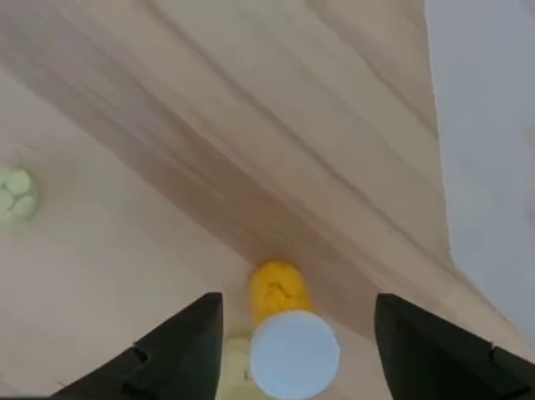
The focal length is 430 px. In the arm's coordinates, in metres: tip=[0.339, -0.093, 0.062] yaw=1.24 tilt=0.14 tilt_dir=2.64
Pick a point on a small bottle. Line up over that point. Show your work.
Small bottle: pixel (294, 355)
Going straight down, the gripper lands at: (285, 242)
Offset right in the image ≈ -0.002 m
Offset up in the image ≈ -0.018 m
Image right, in the arm's axes = (cos(yaw), sin(yaw)) = (cos(1.24), sin(1.24)) = (0.325, 0.946)
Image up, in the arm's axes = (-sin(yaw), cos(yaw)) = (-0.946, 0.325)
Move = offset right × image right + offset up × image up = -0.002 × (0.325, 0.946) + (-0.018) × (-0.946, 0.325) = (0.016, -0.008) m
Target = tip + move = (0.339, -0.093) + (0.016, -0.008) = (0.355, -0.101) m
Length of the move = √(0.016² + (-0.008)²) = 0.018 m
Lined up to begin with (within 0.02 m)? 0.018 < 0.02, so yes
